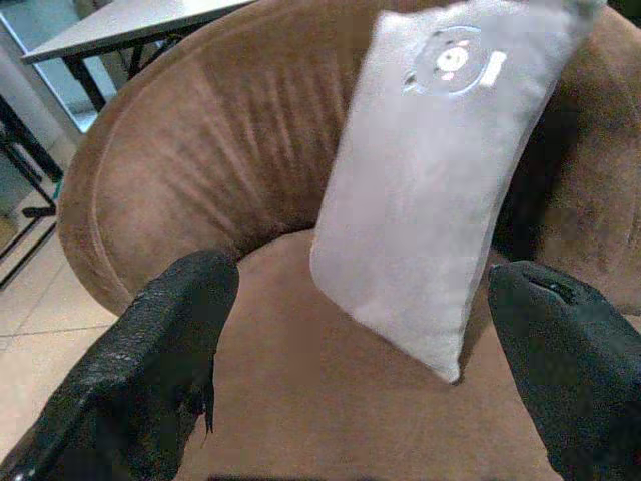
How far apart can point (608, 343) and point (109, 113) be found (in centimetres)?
72.1

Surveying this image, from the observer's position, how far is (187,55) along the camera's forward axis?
0.665m

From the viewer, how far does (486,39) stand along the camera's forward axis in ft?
1.256

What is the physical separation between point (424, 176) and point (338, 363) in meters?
0.262

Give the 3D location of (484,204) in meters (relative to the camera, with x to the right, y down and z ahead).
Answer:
(0.155, -0.035, 0.399)

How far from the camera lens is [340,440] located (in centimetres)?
46.5

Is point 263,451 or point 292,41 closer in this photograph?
point 263,451

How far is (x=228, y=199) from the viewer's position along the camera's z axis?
69.8cm

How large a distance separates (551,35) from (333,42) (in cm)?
36.8

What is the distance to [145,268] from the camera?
0.620 meters

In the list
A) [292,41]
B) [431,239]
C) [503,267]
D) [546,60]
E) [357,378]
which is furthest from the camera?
[292,41]

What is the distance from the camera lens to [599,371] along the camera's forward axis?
6.5 cm

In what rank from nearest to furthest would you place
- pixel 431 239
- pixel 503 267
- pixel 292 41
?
pixel 503 267 → pixel 431 239 → pixel 292 41

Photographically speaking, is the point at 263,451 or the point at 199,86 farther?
the point at 199,86

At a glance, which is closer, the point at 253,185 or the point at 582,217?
the point at 582,217

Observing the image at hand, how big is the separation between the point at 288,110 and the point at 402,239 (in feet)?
1.101

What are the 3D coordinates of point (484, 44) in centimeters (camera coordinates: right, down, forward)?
(15.0, -18.5, 38.4)

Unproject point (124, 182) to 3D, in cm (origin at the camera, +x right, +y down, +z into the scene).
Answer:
(-29.6, -8.5, 60.0)

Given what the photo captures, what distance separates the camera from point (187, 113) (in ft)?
2.131

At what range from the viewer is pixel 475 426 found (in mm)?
448

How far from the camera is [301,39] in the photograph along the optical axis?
0.647 m

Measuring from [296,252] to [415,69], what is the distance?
1.280ft

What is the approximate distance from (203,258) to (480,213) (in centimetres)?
36.2
